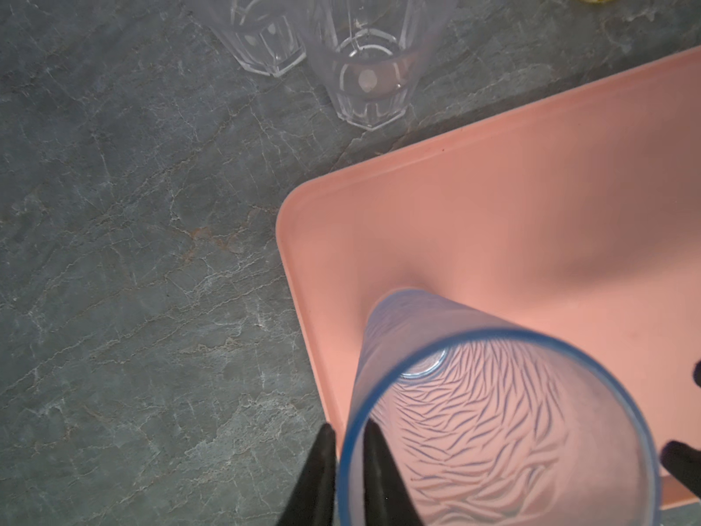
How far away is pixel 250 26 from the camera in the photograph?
0.225 metres

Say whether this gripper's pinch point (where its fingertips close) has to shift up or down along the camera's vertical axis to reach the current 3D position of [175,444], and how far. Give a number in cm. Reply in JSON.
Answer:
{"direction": "down", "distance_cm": 8.4}

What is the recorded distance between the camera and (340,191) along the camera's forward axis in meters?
0.218

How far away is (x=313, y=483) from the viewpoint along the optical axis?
66 millimetres

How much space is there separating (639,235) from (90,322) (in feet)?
1.375

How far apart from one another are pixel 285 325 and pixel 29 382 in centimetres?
22.1

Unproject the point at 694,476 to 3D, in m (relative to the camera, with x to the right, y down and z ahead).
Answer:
(0.128, 0.074, 0.108)

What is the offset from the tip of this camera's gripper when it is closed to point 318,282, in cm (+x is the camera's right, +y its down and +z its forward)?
(-2.4, -3.9, 12.7)

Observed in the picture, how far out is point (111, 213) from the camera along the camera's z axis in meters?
0.235

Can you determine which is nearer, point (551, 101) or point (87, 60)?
point (551, 101)

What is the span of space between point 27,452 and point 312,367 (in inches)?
10.00

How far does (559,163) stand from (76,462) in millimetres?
434

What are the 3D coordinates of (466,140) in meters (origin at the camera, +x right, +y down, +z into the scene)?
(0.083, -0.081, 0.211)

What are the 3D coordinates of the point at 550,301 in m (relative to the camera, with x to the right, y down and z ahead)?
(0.143, 0.026, 0.210)

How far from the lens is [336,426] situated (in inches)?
8.62

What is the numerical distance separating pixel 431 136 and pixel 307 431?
228mm

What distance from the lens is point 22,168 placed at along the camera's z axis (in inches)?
9.45

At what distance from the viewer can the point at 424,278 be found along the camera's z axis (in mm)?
216

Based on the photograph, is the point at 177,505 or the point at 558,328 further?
the point at 177,505

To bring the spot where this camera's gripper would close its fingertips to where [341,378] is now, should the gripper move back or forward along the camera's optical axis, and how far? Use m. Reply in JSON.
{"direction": "forward", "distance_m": 0.127}

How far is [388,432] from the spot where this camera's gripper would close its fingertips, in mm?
24

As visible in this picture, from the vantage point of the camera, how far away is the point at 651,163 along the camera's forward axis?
0.204 m

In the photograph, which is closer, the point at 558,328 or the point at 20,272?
the point at 558,328

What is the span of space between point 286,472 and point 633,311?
278 millimetres

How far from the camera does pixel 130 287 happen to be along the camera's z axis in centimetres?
23.5
